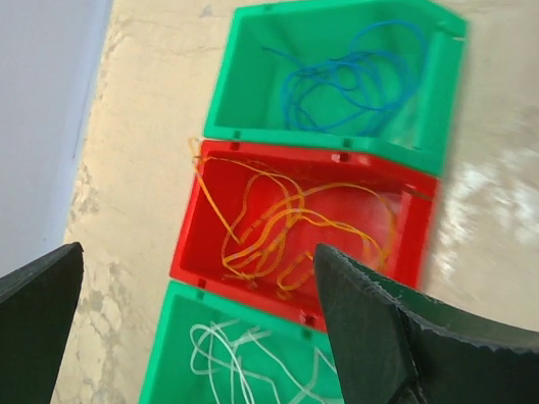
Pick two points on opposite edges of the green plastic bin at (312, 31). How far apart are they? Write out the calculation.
Physical size ≈ 18.3 cm
Edges: (225, 49), (456, 87)
Size in pixels = √((456 − 225)² + (87 − 49)²) = 234 px
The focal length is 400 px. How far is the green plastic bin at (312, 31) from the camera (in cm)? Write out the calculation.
Distance = focal length × physical size / size in pixels = 400 × 18.3 / 234 = 31.3 cm
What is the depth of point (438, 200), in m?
0.306
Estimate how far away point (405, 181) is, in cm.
27.3
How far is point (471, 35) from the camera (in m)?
0.316
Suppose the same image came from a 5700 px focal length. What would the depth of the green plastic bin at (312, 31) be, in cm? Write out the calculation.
Distance = focal length × physical size / size in pixels = 5700 × 18.3 / 234 = 445.8 cm
